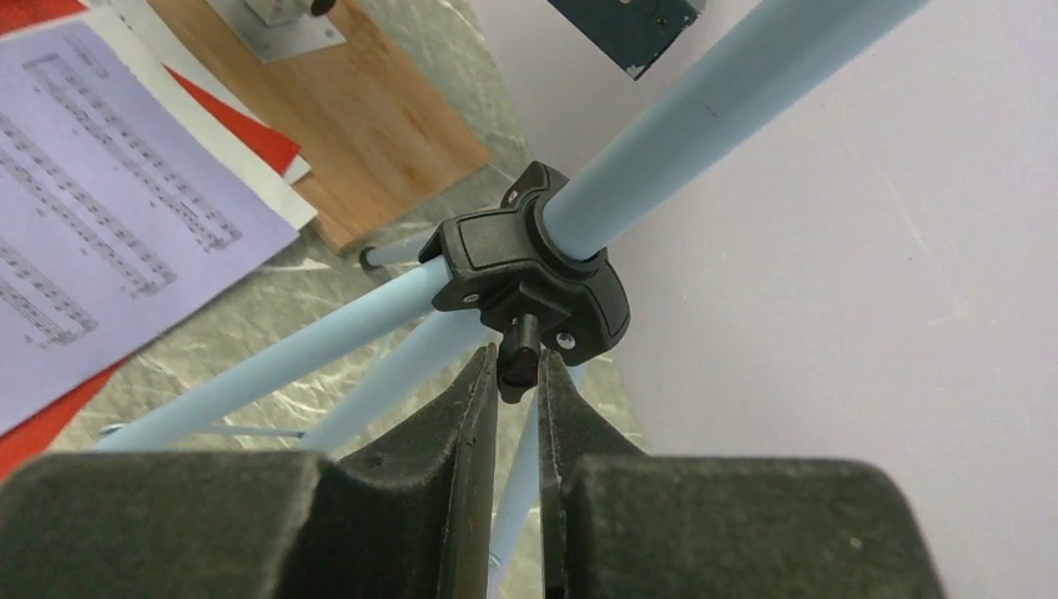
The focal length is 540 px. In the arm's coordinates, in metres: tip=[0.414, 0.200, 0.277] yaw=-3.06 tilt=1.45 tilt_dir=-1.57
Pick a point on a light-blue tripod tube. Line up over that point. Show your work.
Light-blue tripod tube: at (795, 38)
Where the gripper would land: (280, 513)
Error right in the picture ≈ -0.006 m (as if seen from straight overhead; perspective puts the point's pixel right of the landing spot)
Error up in the picture ≈ 0.024 m
Picture right, in the arm's axes = (cos(yaw), sin(yaw)) = (cos(-3.06), sin(-3.06)) = (-0.997, -0.082)
Picture up, in the arm's axes = (-sin(yaw), cos(yaw)) = (0.082, -0.997)
Move = error right * picture right + error up * picture up = -0.006 * (-0.997, -0.082) + 0.024 * (0.082, -0.997) = (0.008, -0.023) m
Goal = tip + move = (0.414, 0.200) + (0.008, -0.023) = (0.422, 0.177) m
Length of the move = sqrt(0.008^2 + (-0.023)^2) = 0.024 m
Lined up before the move (within 0.02 m)? 0.024 >= 0.02, so no
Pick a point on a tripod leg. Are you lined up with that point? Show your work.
Tripod leg: at (394, 305)
Where the gripper would land: (280, 513)
Error right in the picture ≈ -0.033 m (as if seen from straight overhead; perspective puts the point's pixel right of the landing spot)
Error up in the picture ≈ 0.013 m
Picture right, in the arm's axes = (cos(yaw), sin(yaw)) = (cos(-3.06), sin(-3.06)) = (-0.997, -0.082)
Picture up, in the arm's axes = (-sin(yaw), cos(yaw)) = (0.082, -0.997)
Move = error right * picture right + error up * picture up = -0.033 * (-0.997, -0.082) + 0.013 * (0.082, -0.997) = (0.034, -0.010) m
Goal = tip + move = (0.414, 0.200) + (0.034, -0.010) = (0.448, 0.190) m
Length of the move = sqrt(0.034^2 + (-0.010)^2) = 0.035 m
Lined up (within 0.02 m)? 0.035 >= 0.02, so no
